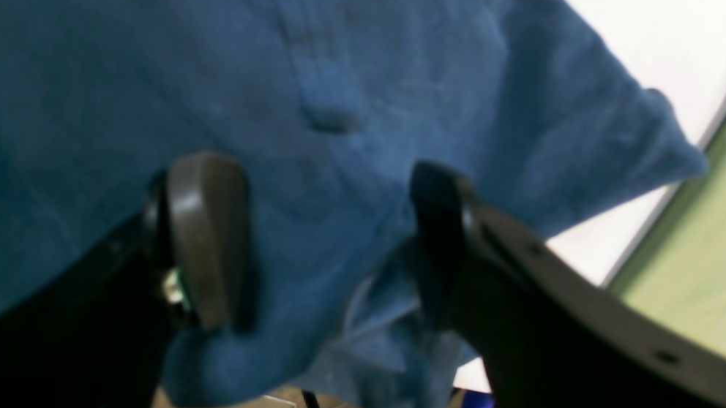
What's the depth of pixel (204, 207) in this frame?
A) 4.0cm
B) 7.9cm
B
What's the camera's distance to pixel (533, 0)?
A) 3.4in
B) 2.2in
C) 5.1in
C
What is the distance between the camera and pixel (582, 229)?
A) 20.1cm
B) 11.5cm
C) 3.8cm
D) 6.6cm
A
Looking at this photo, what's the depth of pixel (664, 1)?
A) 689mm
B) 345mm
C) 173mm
C
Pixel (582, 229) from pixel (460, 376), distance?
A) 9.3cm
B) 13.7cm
A
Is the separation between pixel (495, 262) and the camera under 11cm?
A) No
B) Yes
B
